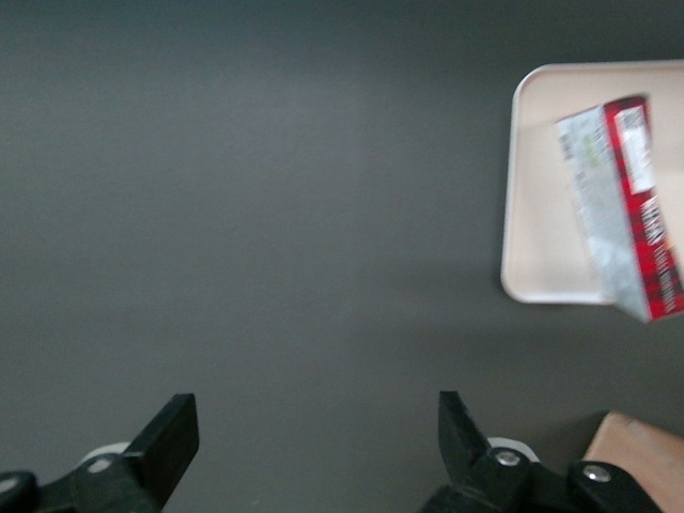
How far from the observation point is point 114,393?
59.4 centimetres

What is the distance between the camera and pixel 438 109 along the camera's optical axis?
1.565 feet

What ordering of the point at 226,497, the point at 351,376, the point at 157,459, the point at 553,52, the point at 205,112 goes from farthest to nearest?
the point at 226,497, the point at 351,376, the point at 205,112, the point at 553,52, the point at 157,459

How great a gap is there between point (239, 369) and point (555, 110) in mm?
506

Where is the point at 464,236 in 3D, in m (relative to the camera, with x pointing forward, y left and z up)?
(0.502, -0.145, 0.031)

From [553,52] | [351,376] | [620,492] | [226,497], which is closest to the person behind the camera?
[620,492]

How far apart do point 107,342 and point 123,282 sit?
94mm

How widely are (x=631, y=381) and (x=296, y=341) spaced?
0.427 meters

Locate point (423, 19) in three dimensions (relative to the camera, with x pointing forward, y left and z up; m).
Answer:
(0.461, -0.088, 0.271)

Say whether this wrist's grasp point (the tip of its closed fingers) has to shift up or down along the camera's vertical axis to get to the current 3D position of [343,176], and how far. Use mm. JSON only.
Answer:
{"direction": "up", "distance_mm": 156}

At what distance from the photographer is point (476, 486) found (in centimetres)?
9.0

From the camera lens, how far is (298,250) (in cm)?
52.6

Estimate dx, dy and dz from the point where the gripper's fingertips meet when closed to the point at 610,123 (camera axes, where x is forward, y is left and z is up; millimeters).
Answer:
(203, -249, 176)

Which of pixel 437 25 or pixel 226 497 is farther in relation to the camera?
pixel 226 497

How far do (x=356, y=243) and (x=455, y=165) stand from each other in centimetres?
15.0

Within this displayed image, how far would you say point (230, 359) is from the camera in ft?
1.854

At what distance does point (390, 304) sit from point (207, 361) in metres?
0.264

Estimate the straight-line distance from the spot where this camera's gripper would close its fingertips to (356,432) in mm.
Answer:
444

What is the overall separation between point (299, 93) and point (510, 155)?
256 mm

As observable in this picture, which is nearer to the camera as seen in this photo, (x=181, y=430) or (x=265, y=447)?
(x=181, y=430)

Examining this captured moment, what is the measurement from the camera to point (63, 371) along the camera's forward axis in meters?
0.595

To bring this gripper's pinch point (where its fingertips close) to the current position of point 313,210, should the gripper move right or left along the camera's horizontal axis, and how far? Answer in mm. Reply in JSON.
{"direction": "left", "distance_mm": 27}

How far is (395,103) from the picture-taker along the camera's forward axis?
1.576ft

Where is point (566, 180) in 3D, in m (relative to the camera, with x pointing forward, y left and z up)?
(0.476, -0.256, 0.095)

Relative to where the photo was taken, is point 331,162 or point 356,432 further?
point 356,432

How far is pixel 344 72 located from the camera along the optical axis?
18.87 inches

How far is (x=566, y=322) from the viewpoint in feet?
1.671
